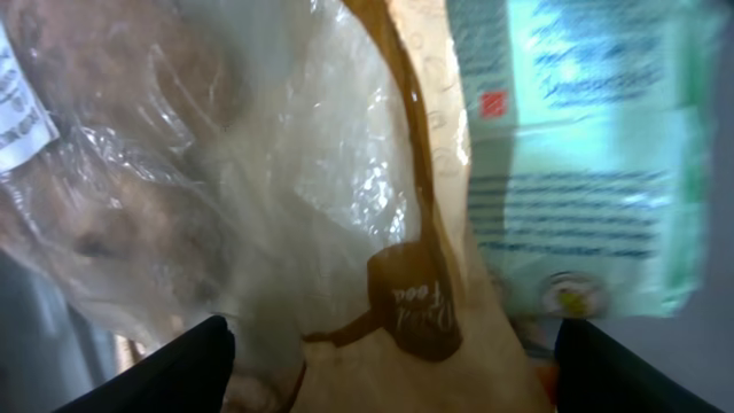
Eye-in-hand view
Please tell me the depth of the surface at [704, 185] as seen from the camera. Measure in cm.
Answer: 10.3 cm
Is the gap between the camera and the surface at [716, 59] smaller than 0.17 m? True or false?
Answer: true
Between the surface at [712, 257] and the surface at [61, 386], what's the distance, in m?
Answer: 0.215 m
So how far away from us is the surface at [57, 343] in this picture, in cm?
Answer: 12.9 cm
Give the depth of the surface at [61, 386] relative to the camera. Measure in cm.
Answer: 13.1 cm
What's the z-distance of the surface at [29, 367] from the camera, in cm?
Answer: 12.7 cm
